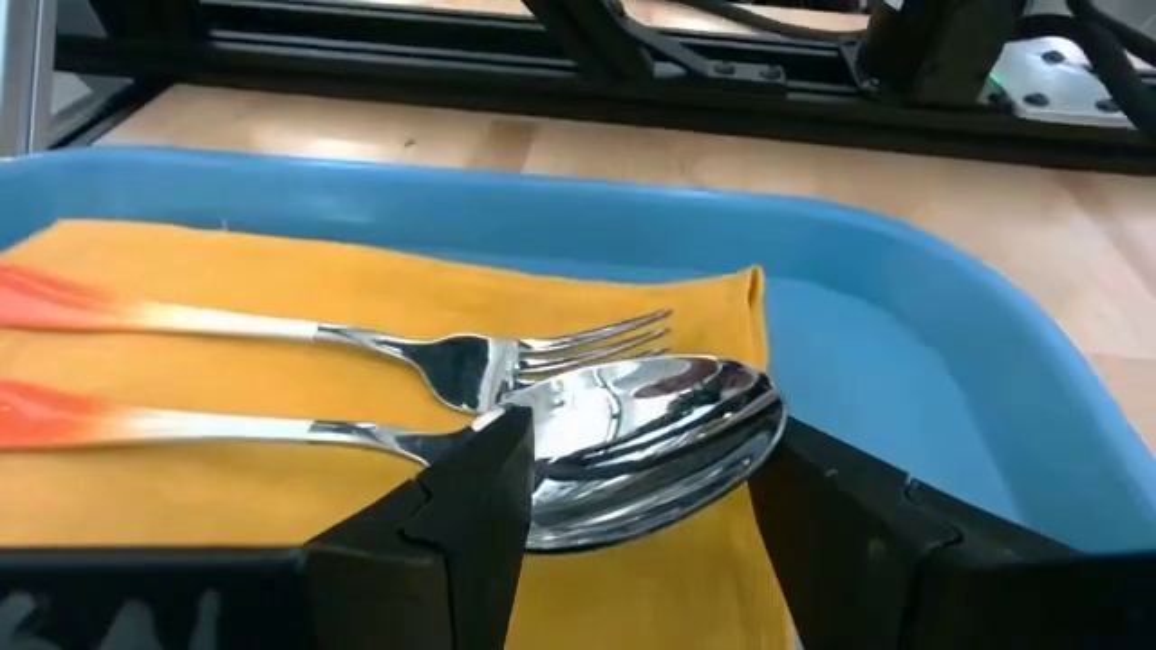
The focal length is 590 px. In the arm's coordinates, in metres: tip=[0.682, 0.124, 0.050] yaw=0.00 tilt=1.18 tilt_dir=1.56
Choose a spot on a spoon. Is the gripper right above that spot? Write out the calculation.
Spoon: at (656, 425)
Where the gripper would land: (636, 428)
Error right in the picture ≈ 0.003 m
Error up in the picture ≈ 0.000 m
Picture right, in the arm's axes = (cos(yaw), sin(yaw)) = (cos(0.00), sin(0.00)) = (1.000, 0.000)
Picture up, in the arm's axes = (-sin(yaw), cos(yaw)) = (0.000, 1.000)
Move = error right × picture right + error up × picture up = 0.003 × (1.000, 0.000) + 0.000 × (0.000, 1.000) = (0.003, 0.000) m
Goal = tip + move = (0.682, 0.124) + (0.003, 0.000) = (0.685, 0.124) m
Length of the move = √(0.003² + 0.000²) = 0.003 m
Lined up (within 0.02 m)? 0.003 < 0.02, so yes
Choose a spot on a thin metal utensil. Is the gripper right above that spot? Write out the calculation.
Thin metal utensil: at (475, 367)
Where the gripper would land: (636, 428)
Error right in the picture ≈ -0.038 m
Error up in the picture ≈ 0.040 m
Picture right, in the arm's axes = (cos(yaw), sin(yaw)) = (cos(0.00), sin(0.00)) = (1.000, 0.000)
Picture up, in the arm's axes = (-sin(yaw), cos(yaw)) = (0.000, 1.000)
Move = error right × picture right + error up × picture up = -0.038 × (1.000, 0.000) + 0.040 × (0.000, 1.000) = (-0.038, 0.040) m
Goal = tip + move = (0.682, 0.124) + (-0.038, 0.040) = (0.644, 0.164) m
Length of the move = √((-0.038)² + 0.040²) = 0.055 m
Lined up (within 0.02 m)? 0.055 ≥ 0.02, so no
